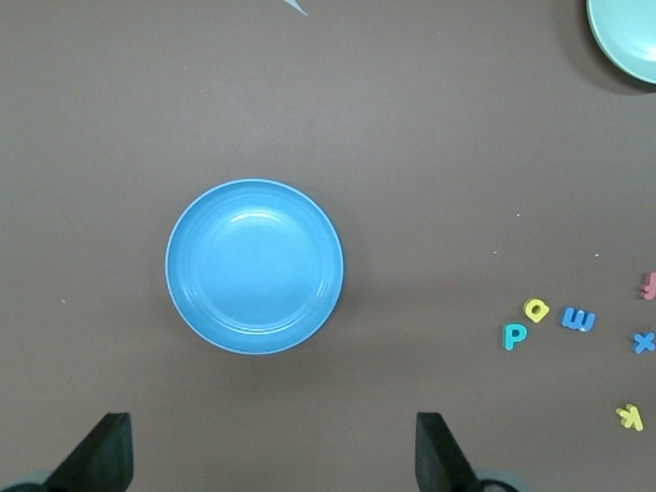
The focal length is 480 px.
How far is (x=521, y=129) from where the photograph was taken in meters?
0.558

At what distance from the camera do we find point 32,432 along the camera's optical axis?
56.5 cm

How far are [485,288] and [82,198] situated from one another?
47.9cm

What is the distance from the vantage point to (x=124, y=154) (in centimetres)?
53.4

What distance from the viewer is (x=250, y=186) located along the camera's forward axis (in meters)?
0.528

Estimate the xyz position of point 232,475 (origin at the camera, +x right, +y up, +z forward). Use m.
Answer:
(-0.117, -0.281, 0.585)

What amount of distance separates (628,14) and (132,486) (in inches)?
31.24

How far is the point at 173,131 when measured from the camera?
534 mm

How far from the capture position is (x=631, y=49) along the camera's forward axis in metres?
0.543

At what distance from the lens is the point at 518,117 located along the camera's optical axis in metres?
0.556

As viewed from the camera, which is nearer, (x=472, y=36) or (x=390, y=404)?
(x=472, y=36)

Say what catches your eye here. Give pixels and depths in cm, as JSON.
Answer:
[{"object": "blue plate", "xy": [254, 266], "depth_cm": 55.0}]

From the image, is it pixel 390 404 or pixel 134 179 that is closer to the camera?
pixel 134 179

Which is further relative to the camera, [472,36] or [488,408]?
[488,408]

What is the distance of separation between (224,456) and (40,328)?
0.268 meters

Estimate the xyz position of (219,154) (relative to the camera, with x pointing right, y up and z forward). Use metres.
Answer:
(-0.124, 0.104, 0.540)

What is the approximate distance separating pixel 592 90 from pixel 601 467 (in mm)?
459

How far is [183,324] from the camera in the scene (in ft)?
1.839
